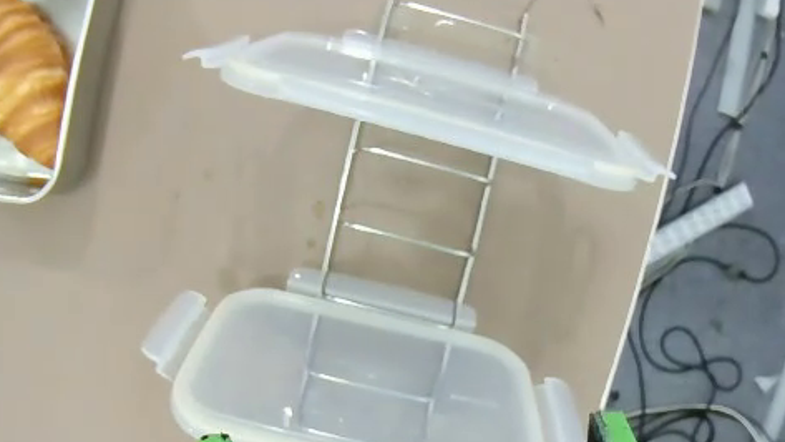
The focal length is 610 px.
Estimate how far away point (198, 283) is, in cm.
39.0
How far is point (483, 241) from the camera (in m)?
0.39
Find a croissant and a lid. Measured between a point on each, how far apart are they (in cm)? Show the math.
Croissant: at (24, 77), depth ≈ 31.0 cm
Lid: at (326, 386), depth ≈ 30.2 cm
Difference across the image ≈ 28.2 cm
Depth difference = 31.0 - 30.2 = 0.8 cm
Straight-line distance = sqrt(difference across the image^2 + depth difference^2) = sqrt(28.2^2 + 0.8^2) = 28.2 cm
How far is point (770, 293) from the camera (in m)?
1.37
